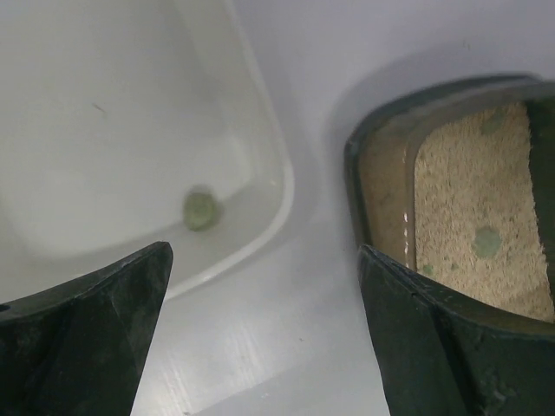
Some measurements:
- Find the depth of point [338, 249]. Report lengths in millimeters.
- Around 375 mm.
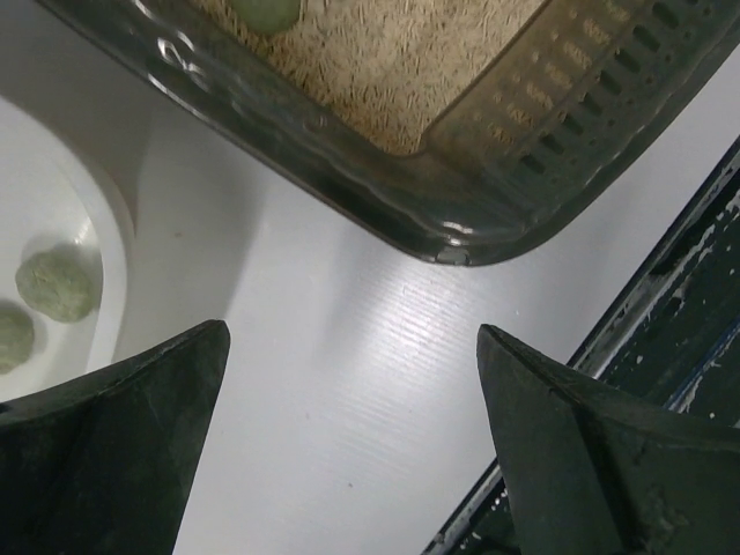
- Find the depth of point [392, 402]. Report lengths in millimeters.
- Around 281 mm.
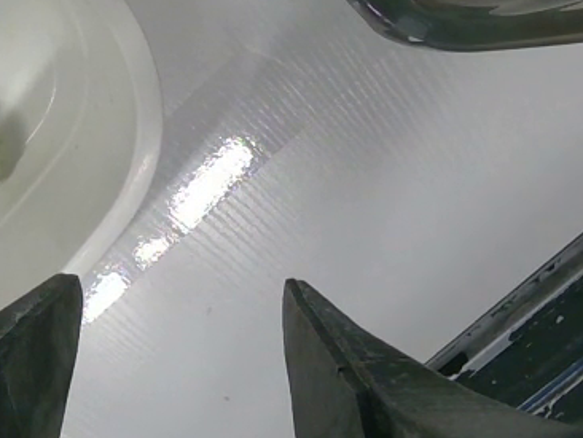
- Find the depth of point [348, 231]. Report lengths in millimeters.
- Around 322 mm.
